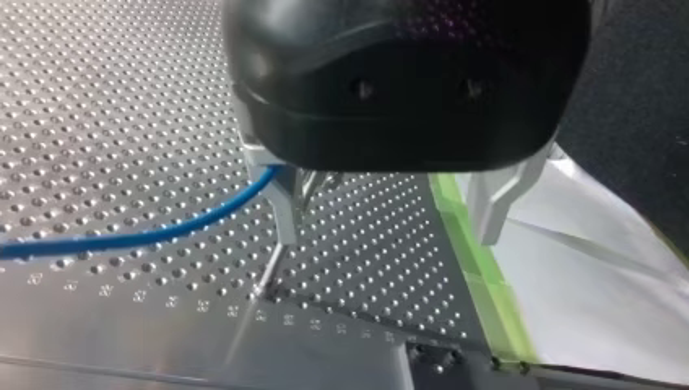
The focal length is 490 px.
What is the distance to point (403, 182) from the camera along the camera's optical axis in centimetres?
56.0

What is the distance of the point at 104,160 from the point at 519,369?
0.375 meters

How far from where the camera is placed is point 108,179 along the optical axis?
38.2 cm

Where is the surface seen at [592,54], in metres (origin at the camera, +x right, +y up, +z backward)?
(0.439, 0.283, -0.899)

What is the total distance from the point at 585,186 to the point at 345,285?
1.924 feet

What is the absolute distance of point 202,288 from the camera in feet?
1.119

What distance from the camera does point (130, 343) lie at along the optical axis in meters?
0.292

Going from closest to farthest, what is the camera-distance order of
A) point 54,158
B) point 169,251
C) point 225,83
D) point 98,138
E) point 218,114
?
point 169,251
point 54,158
point 98,138
point 218,114
point 225,83

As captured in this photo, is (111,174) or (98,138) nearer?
(111,174)

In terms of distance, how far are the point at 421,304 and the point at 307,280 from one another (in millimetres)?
102

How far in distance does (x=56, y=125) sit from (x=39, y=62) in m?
0.101

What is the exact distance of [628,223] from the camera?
751 millimetres

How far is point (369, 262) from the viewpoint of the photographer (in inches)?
17.01

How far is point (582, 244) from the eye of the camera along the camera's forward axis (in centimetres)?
62.8

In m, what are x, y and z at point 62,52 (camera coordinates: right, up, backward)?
(-0.282, 0.155, -0.486)

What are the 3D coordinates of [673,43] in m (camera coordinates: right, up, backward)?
(0.494, 0.256, -0.754)

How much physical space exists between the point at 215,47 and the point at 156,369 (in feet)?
1.493

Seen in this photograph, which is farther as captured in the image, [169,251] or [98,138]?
[98,138]

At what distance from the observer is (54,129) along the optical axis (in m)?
0.400

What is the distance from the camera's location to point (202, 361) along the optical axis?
30.1 cm

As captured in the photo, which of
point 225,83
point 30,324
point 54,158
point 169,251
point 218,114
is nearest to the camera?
point 30,324

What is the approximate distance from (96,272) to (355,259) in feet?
0.651
